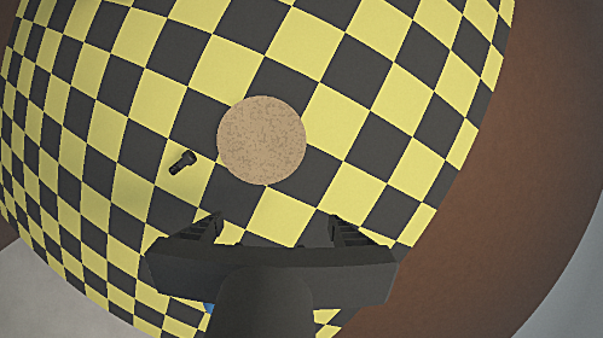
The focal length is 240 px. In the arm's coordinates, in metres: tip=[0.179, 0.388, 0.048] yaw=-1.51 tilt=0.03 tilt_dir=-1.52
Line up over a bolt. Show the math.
Bolt: at (186, 159)
Going straight down, the gripper lands at: (277, 188)
Offset right in the picture ≈ -0.089 m
Offset up in the picture ≈ 0.033 m
Picture right, in the arm's axes = (cos(yaw), sin(yaw)) = (cos(-1.51), sin(-1.51)) = (0.061, -0.998)
Picture up, in the arm's axes = (-sin(yaw), cos(yaw)) = (0.998, 0.061)
Move = offset right · picture right + offset up · picture up = -0.089 · (0.061, -0.998) + 0.033 · (0.998, 0.061) = (0.028, 0.091) m
New position = tip + move = (0.179, 0.388) + (0.028, 0.091) = (0.207, 0.479) m
Distance to move = √(0.028² + 0.091²) = 0.095 m
Lined up before the move (within 0.02 m)? 0.095 ≥ 0.02, so no
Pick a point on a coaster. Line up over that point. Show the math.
Coaster: at (261, 140)
Going straight down, the gripper lands at: (277, 188)
Offset right in the picture ≈ -0.016 m
Offset up in the picture ≈ 0.050 m
Picture right, in the arm's axes = (cos(yaw), sin(yaw)) = (cos(-1.51), sin(-1.51)) = (0.061, -0.998)
Picture up, in the arm's axes = (-sin(yaw), cos(yaw)) = (0.998, 0.061)
Move = offset right · picture right + offset up · picture up = -0.016 · (0.061, -0.998) + 0.050 · (0.998, 0.061) = (0.049, 0.019) m
New position = tip + move = (0.179, 0.388) + (0.049, 0.019) = (0.228, 0.407) m
Distance to move = √(0.049² + 0.019²) = 0.053 m
Lined up before the move (within 0.02 m)? 0.053 ≥ 0.02, so no
